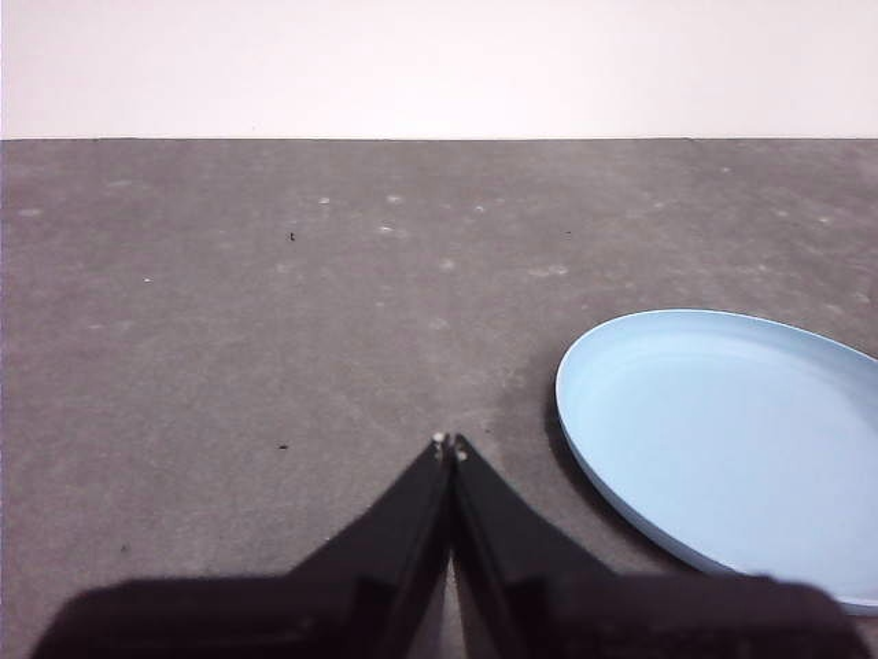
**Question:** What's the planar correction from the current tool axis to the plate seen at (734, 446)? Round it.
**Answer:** The gripper should go 14 cm to the right and 9 cm down.

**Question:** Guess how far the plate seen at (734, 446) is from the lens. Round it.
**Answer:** It's roughly 31 cm from the lens.

